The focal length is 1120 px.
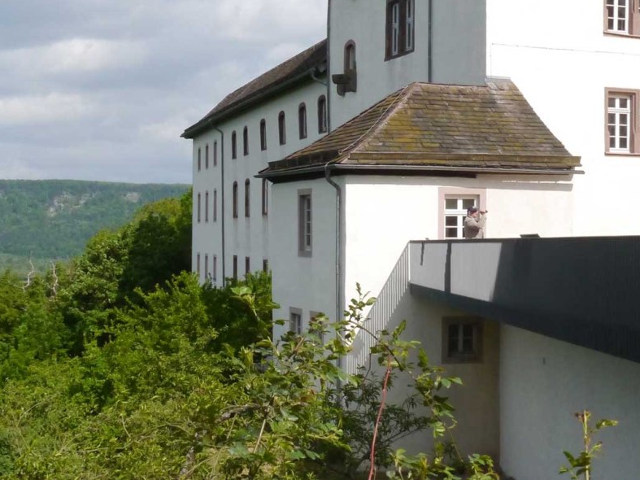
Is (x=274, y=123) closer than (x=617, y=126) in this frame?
No

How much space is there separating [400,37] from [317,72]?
5859mm

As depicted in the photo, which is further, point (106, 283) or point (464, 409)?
point (106, 283)

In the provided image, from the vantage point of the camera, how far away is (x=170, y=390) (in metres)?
24.7

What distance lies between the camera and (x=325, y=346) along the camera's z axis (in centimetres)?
591

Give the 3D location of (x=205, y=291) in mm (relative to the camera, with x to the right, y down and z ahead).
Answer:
(-3442, 1549, 33432)

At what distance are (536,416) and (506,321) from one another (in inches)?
134

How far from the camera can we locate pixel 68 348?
5514cm

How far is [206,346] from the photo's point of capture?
30529mm

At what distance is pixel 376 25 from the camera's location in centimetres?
2788

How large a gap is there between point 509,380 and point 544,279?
5806mm

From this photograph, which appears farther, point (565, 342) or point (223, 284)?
point (223, 284)

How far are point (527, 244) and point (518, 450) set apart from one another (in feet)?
19.2

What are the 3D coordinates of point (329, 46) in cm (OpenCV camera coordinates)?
(26, -530, 3086)

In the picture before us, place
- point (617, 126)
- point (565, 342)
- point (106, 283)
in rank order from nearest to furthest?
point (565, 342)
point (617, 126)
point (106, 283)

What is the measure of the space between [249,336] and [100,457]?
16447 mm

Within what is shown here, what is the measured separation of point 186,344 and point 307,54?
12.8m

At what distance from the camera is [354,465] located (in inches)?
784

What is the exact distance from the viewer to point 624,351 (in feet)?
39.5

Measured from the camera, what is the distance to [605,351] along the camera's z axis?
12.4m

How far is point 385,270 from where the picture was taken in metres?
21.0

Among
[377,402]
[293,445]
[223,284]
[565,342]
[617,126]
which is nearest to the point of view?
[293,445]

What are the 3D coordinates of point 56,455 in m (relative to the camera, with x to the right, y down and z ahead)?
(-3.31, 2.70, 13.94)
